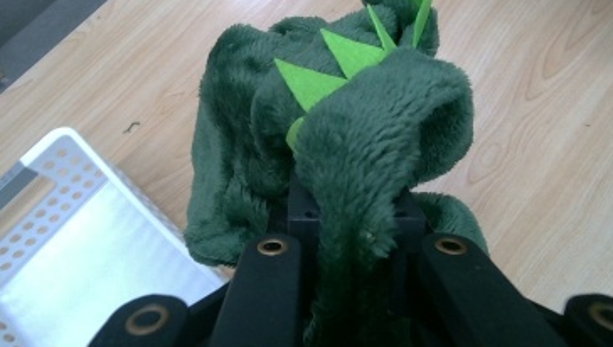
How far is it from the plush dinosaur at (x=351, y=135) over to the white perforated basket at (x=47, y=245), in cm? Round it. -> 37 centimetres
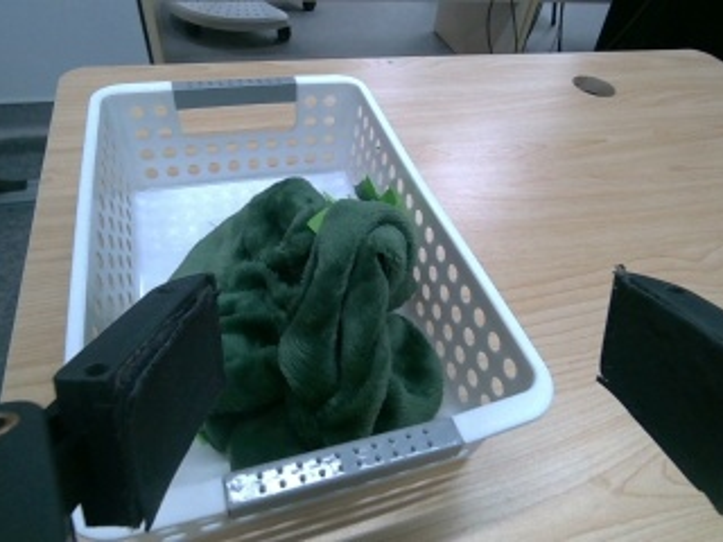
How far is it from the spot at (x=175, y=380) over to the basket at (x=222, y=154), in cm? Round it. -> 29 centimetres
